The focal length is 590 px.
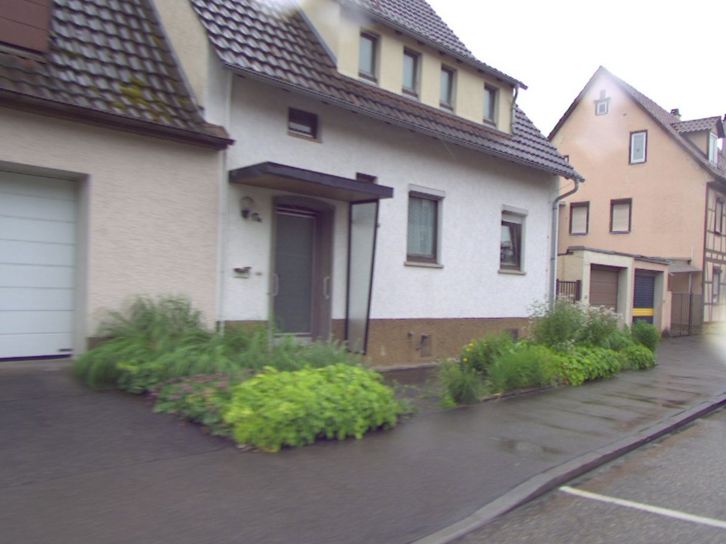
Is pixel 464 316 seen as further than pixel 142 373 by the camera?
Yes

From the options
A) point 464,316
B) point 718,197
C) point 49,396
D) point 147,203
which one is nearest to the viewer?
point 49,396

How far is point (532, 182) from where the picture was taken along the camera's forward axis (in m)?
13.6

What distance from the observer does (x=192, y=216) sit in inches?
314

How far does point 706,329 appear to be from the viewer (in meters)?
22.5

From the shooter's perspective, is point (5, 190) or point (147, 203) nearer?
point (5, 190)

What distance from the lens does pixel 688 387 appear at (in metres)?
9.07

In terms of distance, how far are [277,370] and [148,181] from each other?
124 inches

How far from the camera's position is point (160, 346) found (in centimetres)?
637

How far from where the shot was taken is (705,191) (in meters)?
22.8

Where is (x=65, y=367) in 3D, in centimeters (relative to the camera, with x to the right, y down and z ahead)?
(-335, 103, 664)

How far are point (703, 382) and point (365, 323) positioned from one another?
5607 mm

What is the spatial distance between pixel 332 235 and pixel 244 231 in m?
1.60

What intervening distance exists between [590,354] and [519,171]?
16.0 ft

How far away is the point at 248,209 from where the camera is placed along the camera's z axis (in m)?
8.49

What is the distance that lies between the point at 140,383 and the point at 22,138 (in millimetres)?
2964

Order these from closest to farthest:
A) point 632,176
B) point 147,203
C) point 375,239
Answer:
1. point 147,203
2. point 375,239
3. point 632,176

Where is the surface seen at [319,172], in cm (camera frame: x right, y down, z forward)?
(-69, -153, 947)

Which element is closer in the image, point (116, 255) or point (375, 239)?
point (116, 255)

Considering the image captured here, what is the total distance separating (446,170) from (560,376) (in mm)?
4472

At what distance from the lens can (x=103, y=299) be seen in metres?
7.20

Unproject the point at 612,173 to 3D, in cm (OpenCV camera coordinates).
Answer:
(1110, -422, 2646)

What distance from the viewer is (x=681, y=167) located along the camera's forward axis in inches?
924
